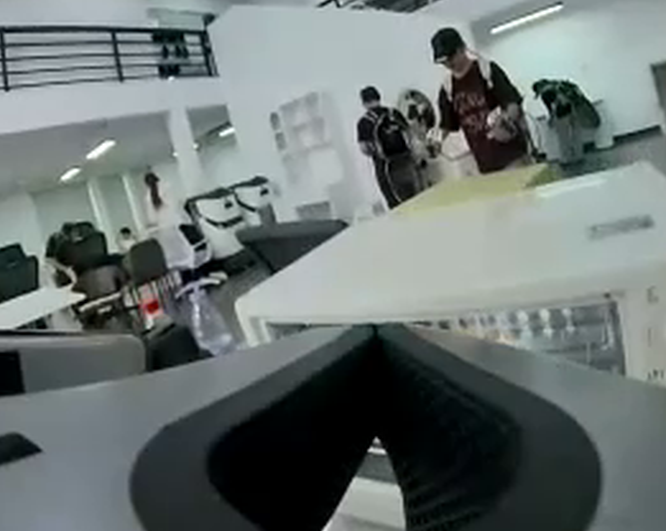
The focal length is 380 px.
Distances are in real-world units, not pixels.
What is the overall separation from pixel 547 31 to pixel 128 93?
580.2 cm

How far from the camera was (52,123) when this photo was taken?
12.056ft

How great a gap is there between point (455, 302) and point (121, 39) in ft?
18.194

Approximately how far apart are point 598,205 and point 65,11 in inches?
216.95

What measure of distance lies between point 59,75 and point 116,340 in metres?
5.117

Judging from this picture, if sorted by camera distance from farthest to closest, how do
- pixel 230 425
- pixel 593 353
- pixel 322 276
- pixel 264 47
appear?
pixel 264 47 → pixel 322 276 → pixel 593 353 → pixel 230 425

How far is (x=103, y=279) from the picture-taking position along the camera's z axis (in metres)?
3.597

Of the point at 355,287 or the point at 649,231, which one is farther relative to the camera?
the point at 355,287

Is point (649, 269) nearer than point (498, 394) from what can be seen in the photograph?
No

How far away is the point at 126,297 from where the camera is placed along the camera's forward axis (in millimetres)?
3816

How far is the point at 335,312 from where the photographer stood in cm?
34.9

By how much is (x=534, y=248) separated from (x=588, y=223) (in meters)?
0.059

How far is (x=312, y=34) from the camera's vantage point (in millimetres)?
3978

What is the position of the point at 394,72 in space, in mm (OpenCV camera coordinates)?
(643, -2054, 3735)

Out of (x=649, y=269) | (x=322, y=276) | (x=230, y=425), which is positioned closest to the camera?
(x=230, y=425)

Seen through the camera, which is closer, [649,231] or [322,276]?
[649,231]

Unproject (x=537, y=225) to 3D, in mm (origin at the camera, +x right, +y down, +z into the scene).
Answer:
(193, -29, 339)

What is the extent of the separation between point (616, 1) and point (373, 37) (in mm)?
3562

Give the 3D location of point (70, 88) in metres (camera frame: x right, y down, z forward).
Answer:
(-3.146, -1.805, 3.756)

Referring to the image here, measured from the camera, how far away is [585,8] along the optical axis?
12.229 ft

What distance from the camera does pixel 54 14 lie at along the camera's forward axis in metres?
3.400

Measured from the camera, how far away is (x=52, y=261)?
3.434 metres

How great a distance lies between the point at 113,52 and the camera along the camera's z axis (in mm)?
4058
